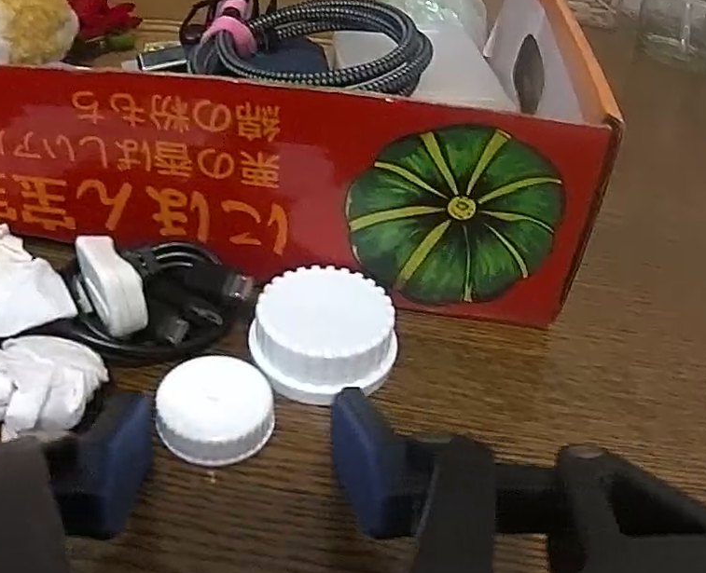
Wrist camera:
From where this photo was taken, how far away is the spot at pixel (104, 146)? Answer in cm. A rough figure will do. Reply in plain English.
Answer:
Looking through the camera, the spot at pixel (104, 146) is about 19 centimetres away.
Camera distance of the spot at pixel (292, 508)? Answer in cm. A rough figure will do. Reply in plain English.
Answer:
The spot at pixel (292, 508) lies at roughly 16 centimetres from the camera.
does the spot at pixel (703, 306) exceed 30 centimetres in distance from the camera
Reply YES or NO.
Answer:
NO
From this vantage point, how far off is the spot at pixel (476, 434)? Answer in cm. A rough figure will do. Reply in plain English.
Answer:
Looking through the camera, the spot at pixel (476, 434) is about 18 centimetres away.
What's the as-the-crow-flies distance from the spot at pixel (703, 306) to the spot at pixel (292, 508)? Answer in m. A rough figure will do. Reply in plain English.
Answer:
The spot at pixel (292, 508) lies at a distance from the spot at pixel (703, 306) of about 0.17 metres.
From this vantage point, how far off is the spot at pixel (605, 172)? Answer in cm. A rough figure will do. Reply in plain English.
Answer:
The camera is separated from the spot at pixel (605, 172) by 17 centimetres.
